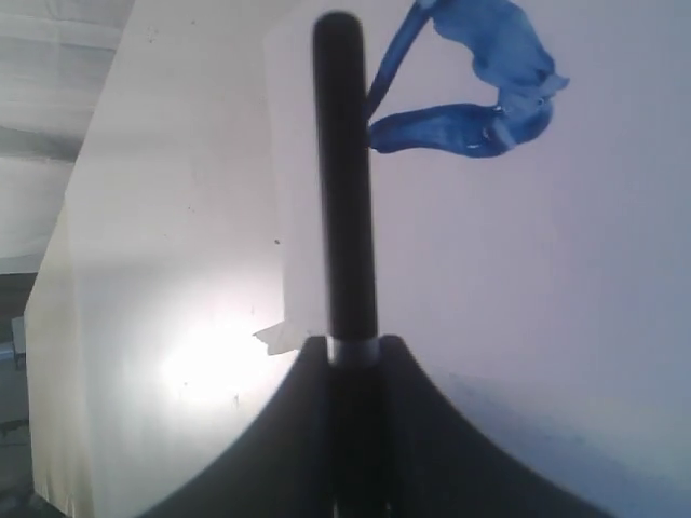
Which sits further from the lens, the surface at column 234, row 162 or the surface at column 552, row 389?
The surface at column 234, row 162.
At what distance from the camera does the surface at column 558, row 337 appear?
7.6 inches.
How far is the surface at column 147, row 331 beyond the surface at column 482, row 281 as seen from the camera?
17.2 inches.
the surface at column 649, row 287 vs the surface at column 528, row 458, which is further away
The surface at column 528, row 458.
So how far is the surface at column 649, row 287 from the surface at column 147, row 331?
23.7 inches.
